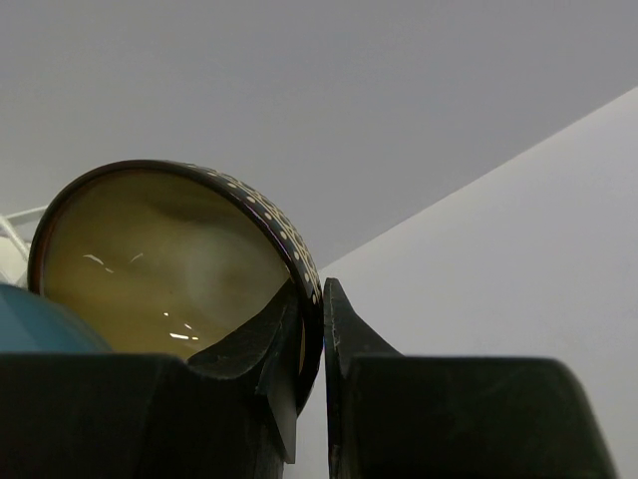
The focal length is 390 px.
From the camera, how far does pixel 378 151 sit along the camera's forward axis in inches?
16.30

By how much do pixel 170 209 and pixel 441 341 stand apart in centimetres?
38.8

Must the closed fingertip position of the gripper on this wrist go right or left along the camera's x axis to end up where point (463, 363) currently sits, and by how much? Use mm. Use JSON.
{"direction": "right", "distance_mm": 17}

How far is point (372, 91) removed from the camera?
0.348 meters

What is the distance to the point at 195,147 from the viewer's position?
0.354m

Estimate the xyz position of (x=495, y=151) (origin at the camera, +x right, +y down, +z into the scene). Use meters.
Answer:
(0.199, -0.102, 0.459)

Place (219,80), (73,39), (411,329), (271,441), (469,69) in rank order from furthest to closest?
(411,329), (469,69), (219,80), (73,39), (271,441)

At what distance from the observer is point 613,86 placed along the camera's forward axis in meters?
0.414

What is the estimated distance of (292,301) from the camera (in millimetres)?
114

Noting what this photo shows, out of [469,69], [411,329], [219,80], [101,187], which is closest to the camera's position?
[101,187]

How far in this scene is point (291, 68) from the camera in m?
0.311

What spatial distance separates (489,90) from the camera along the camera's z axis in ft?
1.249

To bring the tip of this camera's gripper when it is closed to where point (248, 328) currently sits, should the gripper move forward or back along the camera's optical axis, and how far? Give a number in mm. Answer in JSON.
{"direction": "back", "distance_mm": 56}

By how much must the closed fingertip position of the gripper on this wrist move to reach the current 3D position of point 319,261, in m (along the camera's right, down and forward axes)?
(-0.006, 0.018, 0.436)

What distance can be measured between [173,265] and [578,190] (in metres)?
0.427

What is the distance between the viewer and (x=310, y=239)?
52.7 cm

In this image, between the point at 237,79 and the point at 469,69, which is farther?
the point at 469,69

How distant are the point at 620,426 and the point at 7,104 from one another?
1.845ft

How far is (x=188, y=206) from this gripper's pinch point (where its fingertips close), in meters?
0.061

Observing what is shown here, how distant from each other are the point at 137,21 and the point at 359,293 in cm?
40.9

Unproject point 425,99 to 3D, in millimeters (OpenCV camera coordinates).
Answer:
(93, -131, 370)

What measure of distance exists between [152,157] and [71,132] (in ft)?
0.208

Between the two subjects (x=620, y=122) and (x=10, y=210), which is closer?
(x=10, y=210)

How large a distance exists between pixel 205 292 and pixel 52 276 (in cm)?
5.9

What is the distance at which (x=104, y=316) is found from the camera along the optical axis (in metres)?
0.161

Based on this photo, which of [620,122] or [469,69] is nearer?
[469,69]

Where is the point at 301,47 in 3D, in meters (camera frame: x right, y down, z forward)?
(-0.020, -0.146, 0.299)
